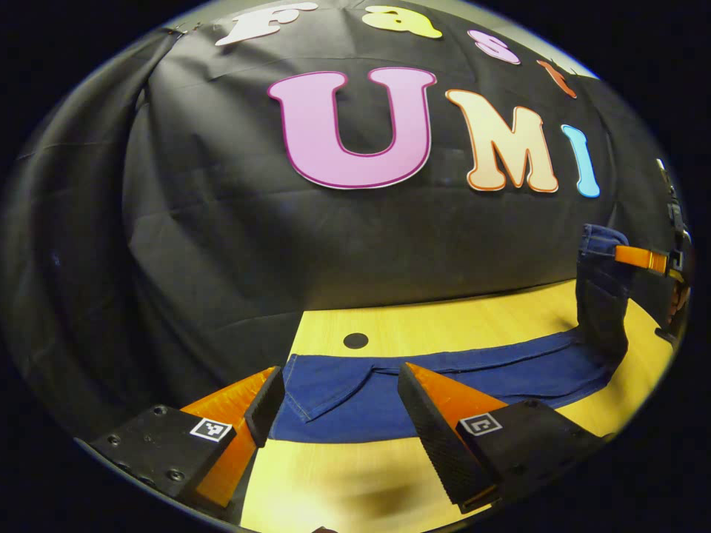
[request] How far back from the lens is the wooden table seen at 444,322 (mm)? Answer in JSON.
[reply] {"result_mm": 520}
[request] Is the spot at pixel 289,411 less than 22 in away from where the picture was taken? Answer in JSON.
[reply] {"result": true}
